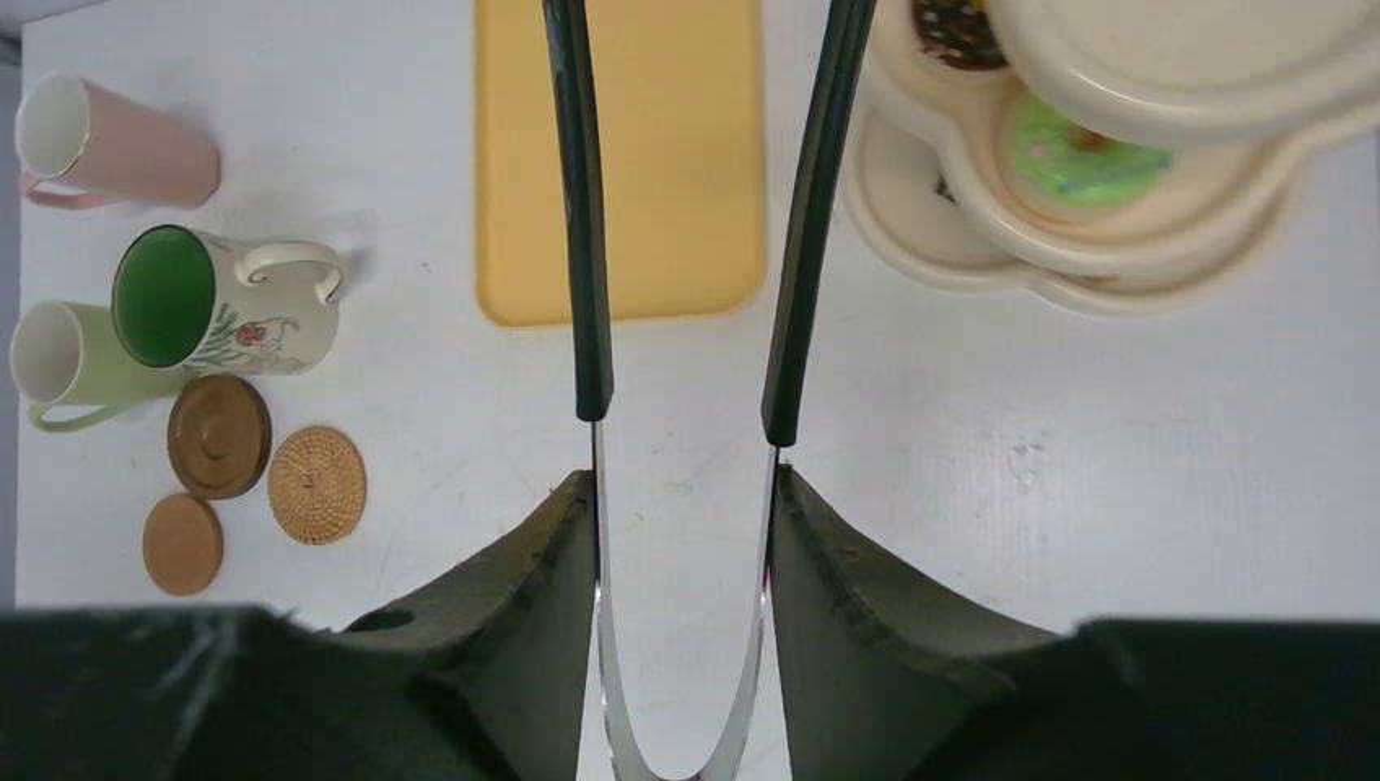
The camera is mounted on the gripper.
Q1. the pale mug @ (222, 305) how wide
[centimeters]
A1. 9.5

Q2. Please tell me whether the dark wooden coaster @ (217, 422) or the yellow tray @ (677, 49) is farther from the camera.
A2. dark wooden coaster

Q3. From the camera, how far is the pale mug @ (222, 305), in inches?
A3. 18.9

